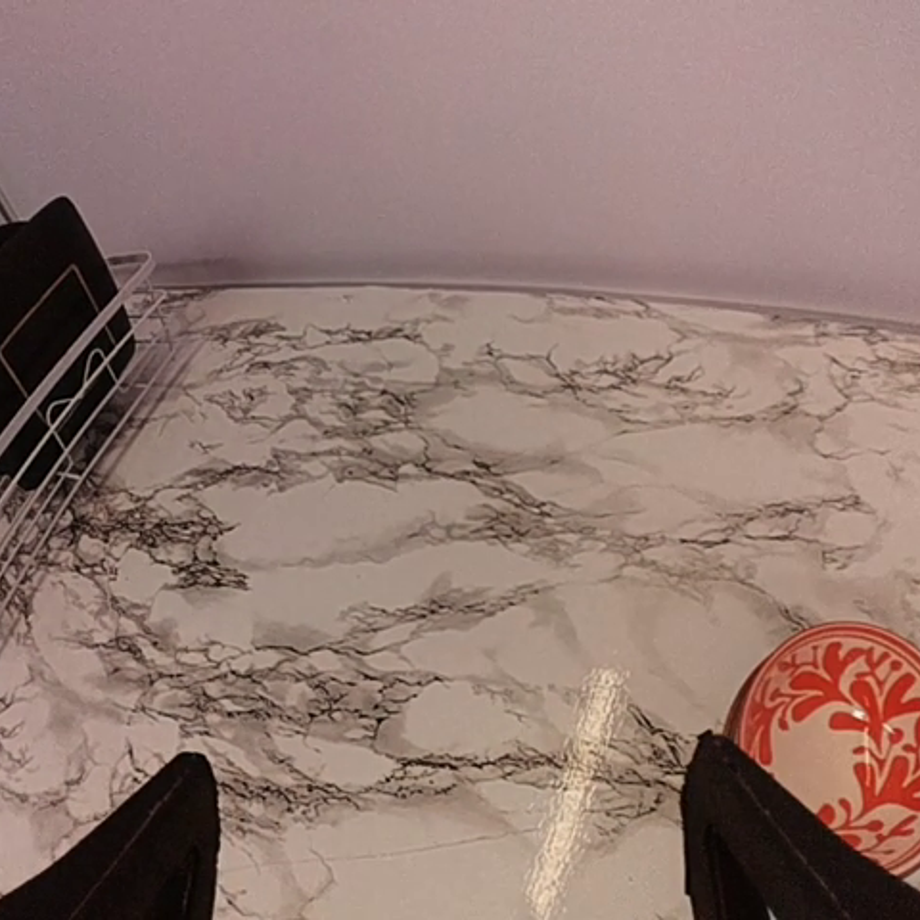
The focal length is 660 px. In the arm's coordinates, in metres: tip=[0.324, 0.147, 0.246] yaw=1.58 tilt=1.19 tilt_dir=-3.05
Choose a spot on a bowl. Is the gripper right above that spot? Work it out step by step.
Bowl: pixel (851, 744)
Where the gripper would land: (545, 887)
Offset right in the picture ≈ 0.153 m
Offset up in the picture ≈ 0.038 m
Picture right, in the arm's axes = (cos(yaw), sin(yaw)) = (cos(1.58), sin(1.58)) = (-0.009, 1.000)
Picture up, in the arm's axes = (-sin(yaw), cos(yaw)) = (-1.000, -0.009)
Move = offset right × picture right + offset up × picture up = 0.153 × (-0.009, 1.000) + 0.038 × (-1.000, -0.009) = (-0.039, 0.153) m
Target = tip + move = (0.324, 0.147) + (-0.039, 0.153) = (0.285, 0.300) m
Distance to move = √((-0.039)² + 0.153²) = 0.158 m
Lined up (within 0.02 m)? 0.158 ≥ 0.02, so no
